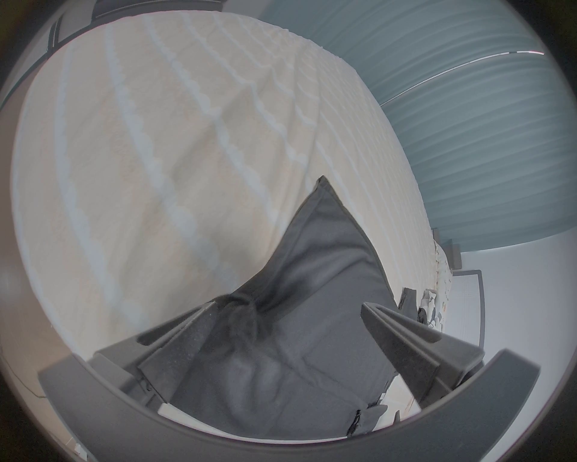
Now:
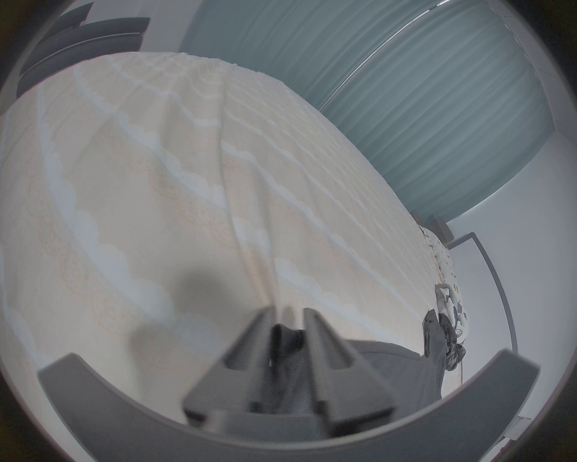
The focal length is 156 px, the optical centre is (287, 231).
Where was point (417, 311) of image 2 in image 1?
[402, 276]
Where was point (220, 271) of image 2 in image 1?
[316, 161]
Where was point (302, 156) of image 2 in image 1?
[356, 136]
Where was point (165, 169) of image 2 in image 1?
[299, 115]
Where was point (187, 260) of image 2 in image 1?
[307, 151]
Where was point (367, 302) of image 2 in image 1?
[369, 224]
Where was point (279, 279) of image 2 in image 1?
[334, 178]
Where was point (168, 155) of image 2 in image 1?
[299, 109]
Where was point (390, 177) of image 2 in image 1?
[426, 188]
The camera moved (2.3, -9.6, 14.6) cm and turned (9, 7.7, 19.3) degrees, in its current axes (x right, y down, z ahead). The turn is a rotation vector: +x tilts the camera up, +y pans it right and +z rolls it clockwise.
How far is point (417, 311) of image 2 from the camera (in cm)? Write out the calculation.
Same point in image 1: (402, 276)
Lens distortion: too large to triangulate
Estimated depth ≈ 26.4 cm
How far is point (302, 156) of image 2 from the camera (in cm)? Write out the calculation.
Same point in image 1: (356, 136)
Lens distortion: too large to triangulate
Estimated depth ≈ 24.7 cm
